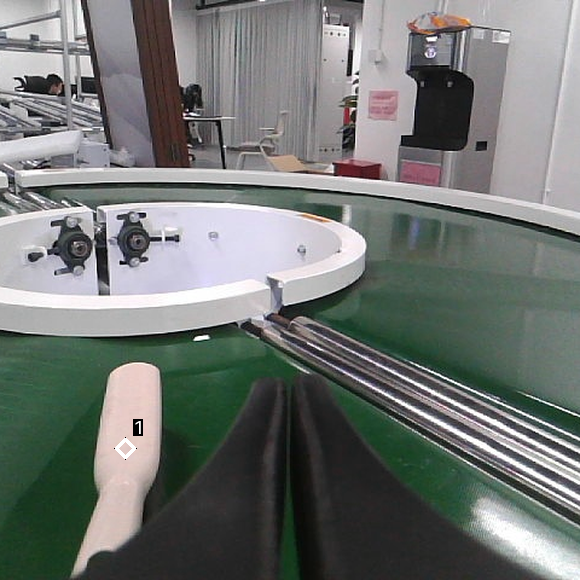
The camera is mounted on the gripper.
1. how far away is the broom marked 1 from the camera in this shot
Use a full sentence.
From the lens, the broom marked 1 is about 34.9 cm away.
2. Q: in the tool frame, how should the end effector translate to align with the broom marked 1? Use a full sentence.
The planar move that aligns the end effector with the broom marked 1 is 9.1 cm to the left and 15.2 cm down.
